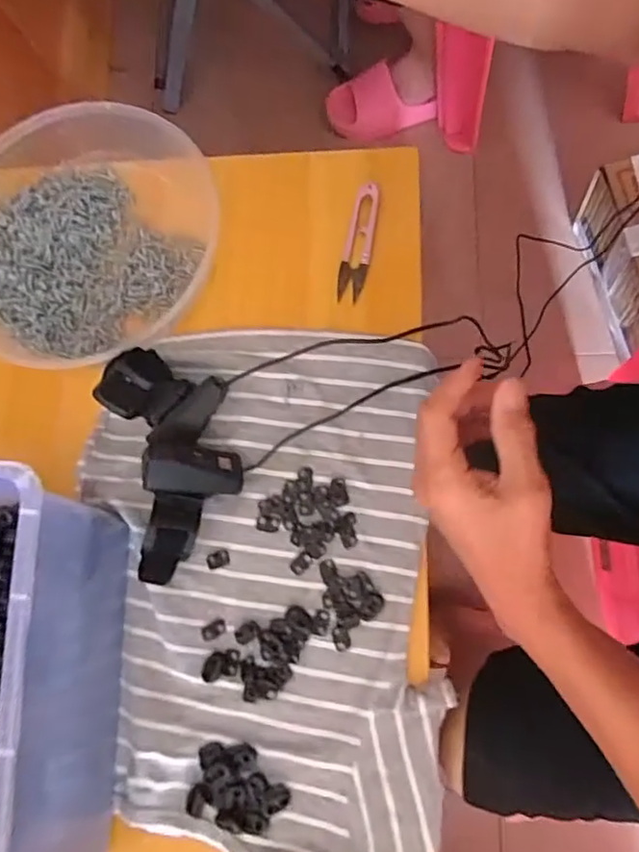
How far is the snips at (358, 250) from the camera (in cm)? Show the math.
Opposite edges: (369, 182), (341, 300)
True size ≈ 10.1 cm
Size in pixels = √((369 - 341)² + (300 - 182)²) = 121 px
Focal length ≈ 590 px
Distance = focal length × true size / size in pixels = 590 × 10.1 / 121 = 49.2 cm
